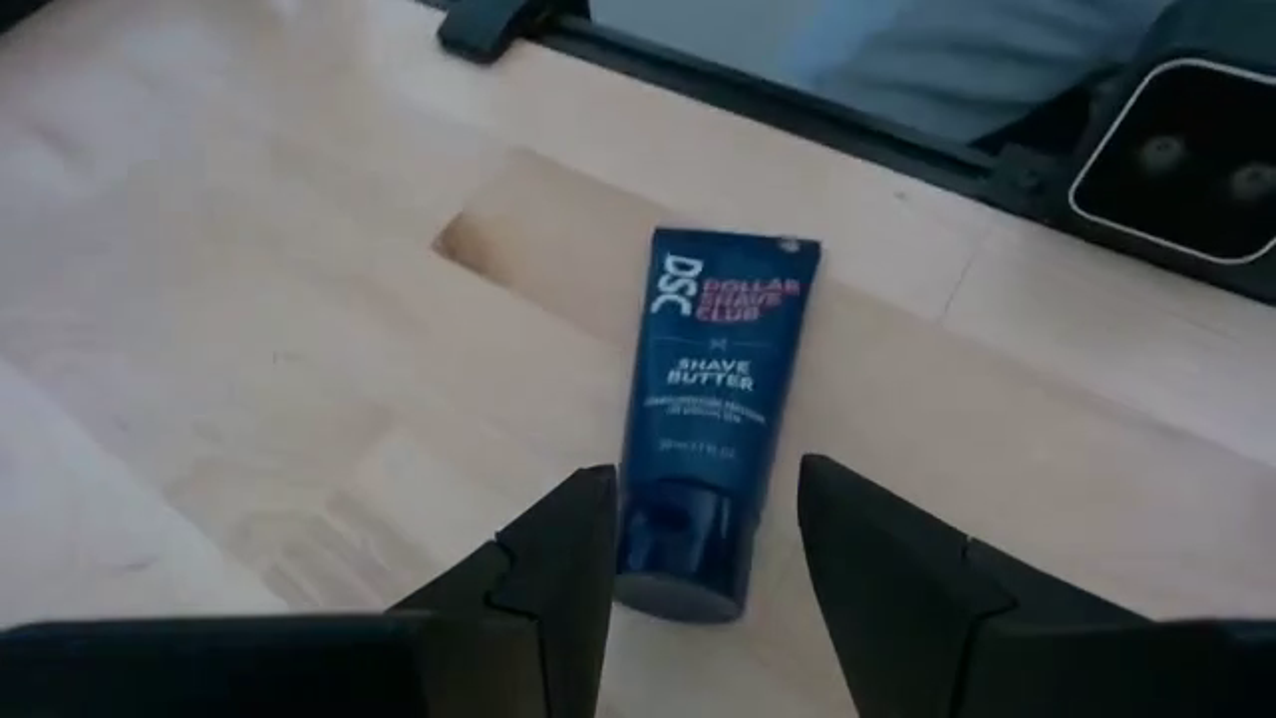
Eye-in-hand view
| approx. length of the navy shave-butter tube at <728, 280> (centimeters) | 9.3 |
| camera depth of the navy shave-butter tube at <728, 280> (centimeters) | 15.6 |
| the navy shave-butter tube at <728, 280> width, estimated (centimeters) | 3.2 |
